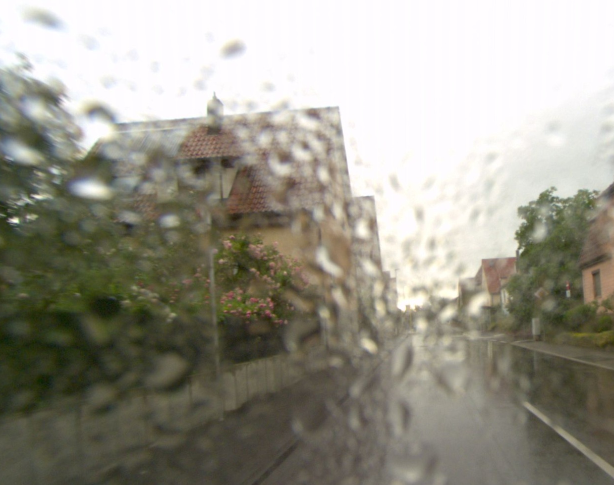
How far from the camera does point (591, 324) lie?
21067 mm

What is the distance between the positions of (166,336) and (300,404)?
366 cm

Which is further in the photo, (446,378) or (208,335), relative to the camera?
(446,378)

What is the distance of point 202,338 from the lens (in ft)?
24.0

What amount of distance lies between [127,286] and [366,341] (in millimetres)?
16788

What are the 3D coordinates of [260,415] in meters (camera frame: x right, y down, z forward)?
(-0.77, 3.01, 7.88)

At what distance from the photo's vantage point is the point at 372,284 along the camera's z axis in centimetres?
2777

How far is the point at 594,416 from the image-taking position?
6275 mm

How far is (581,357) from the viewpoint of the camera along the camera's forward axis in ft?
47.2

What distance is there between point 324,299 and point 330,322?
47.5 inches

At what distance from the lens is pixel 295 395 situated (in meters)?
10.1

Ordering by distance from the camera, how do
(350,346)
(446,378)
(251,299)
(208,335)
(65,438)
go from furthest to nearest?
(350,346)
(446,378)
(251,299)
(208,335)
(65,438)

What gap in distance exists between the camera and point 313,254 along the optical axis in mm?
15161

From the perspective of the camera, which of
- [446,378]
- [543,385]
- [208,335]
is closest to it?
[208,335]

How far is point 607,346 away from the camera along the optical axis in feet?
47.5

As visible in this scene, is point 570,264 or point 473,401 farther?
point 570,264

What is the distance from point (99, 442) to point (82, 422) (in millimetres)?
315

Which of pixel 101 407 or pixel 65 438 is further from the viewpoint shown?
pixel 101 407

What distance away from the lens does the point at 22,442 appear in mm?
3986

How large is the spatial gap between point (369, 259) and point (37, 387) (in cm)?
2488

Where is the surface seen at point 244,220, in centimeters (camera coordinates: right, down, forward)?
(-177, -59, 1554)

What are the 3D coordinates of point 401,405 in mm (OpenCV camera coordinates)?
(1909, 3269, 8603)

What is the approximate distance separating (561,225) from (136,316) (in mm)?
32558
